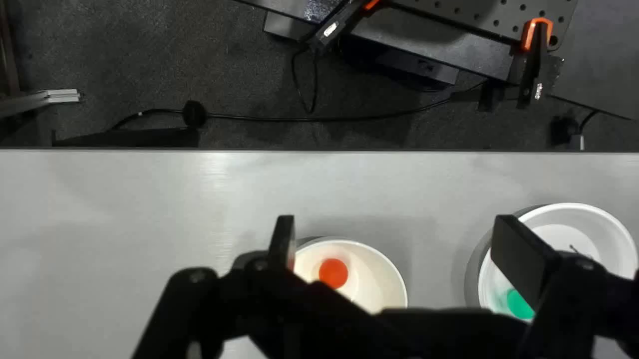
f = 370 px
<question>Estimate depth: the spot at <453, 243>. (Unit: mm)</question>
<answer>526 millimeters</answer>
<question>Depth estimate for the spot at <370, 31>, please. (Unit: mm)</question>
<answer>458 millimeters</answer>
<question>Find the distance between the spot at <527, 155> and the camera. (Unit: mm)</question>
<answer>504 millimeters</answer>
<question>How much distance separates the camera from the spot at <79, 244>, in mm?</question>
<answer>506 millimeters</answer>
<question>Guess how far the spot at <121, 251> is from the lens. (Unit: mm)</question>
<answer>510 millimeters</answer>
<question>The spot at <444, 84> or the spot at <305, 259>: which one is farther away from the camera?</question>
<answer>the spot at <444, 84></answer>
